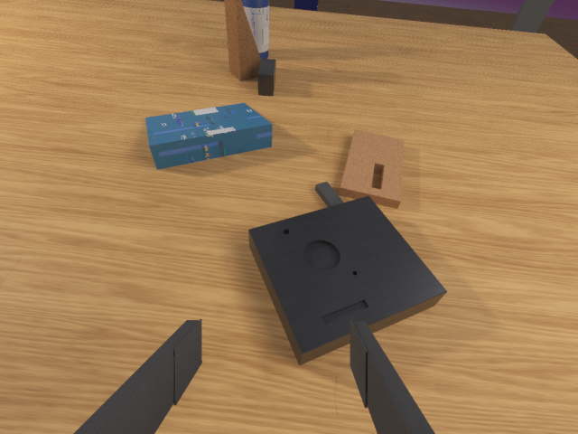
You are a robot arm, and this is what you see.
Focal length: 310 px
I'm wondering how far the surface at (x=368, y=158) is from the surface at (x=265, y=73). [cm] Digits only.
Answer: 24
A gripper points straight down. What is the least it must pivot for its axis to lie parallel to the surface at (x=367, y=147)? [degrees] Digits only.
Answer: 90
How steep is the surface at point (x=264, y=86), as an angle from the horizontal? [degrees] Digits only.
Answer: 90
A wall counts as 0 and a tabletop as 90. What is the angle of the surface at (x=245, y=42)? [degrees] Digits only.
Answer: 0
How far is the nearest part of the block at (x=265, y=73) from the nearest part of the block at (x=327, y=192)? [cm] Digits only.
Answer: 24
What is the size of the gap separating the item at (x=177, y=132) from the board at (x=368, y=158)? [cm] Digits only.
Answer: 11
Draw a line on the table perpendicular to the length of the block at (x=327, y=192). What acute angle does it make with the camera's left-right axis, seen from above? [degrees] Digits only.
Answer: 29
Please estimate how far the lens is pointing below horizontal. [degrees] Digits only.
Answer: 48
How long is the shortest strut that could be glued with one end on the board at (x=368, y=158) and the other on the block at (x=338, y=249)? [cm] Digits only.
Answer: 2
